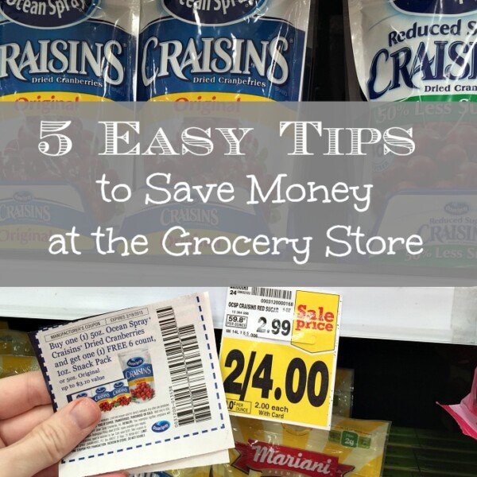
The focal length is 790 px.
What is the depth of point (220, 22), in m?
0.46
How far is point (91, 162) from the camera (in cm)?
44.2
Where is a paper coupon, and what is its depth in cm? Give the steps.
Pixel: (141, 385)
Edge pixels: (43, 328), (232, 441)
Size in pixels = √((232 − 43)² + (441 − 328)²) = 220 px
True size ≈ 10.8 cm
Depth = focal length × true size ÷ size in pixels = 790 × 10.8 ÷ 220 = 38.8 cm
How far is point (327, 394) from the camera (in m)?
0.39
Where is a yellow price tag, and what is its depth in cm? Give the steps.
Pixel: (281, 355)
Edge pixels: (279, 290), (284, 422)
Size in pixels = √((284 − 279)² + (422 − 290)²) = 132 px
True size ≈ 6.5 cm
Depth = focal length × true size ÷ size in pixels = 790 × 6.5 ÷ 132 = 38.9 cm
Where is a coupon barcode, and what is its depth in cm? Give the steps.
Pixel: (184, 369)
Edge pixels: (169, 307), (196, 421)
Size in pixels = √((196 − 169)² + (421 − 307)²) = 117 px
True size ≈ 5.8 cm
Depth = focal length × true size ÷ size in pixels = 790 × 5.8 ÷ 117 = 39.2 cm
